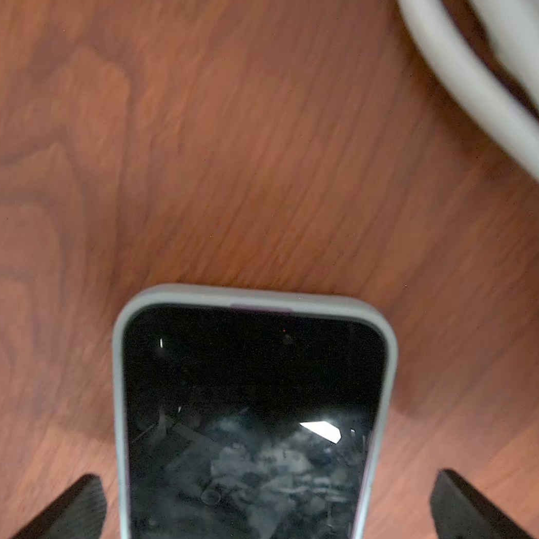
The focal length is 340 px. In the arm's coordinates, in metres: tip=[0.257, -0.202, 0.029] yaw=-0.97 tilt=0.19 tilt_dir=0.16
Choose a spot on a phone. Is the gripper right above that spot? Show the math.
Phone: pixel (253, 377)
Going straight down, the gripper lands at: (271, 458)
Gap right in the picture ≈ -0.005 m
Gap up in the picture ≈ 0.025 m
Picture right, in the arm's axes = (cos(yaw), sin(yaw)) = (cos(-0.97), sin(-0.97)) = (0.565, -0.825)
Picture up, in the arm's axes = (-sin(yaw), cos(yaw)) = (0.825, 0.565)
Move = gap right * picture right + gap up * picture up = -0.005 * (0.565, -0.825) + 0.025 * (0.825, 0.565) = (0.018, 0.018) m
Target = tip + move = (0.257, -0.202) + (0.018, 0.018) = (0.275, -0.184) m
Length of the move = sqrt(0.018^2 + 0.018^2) = 0.025 m
Lined up (within 0.02 m)? 0.025 >= 0.02, so no
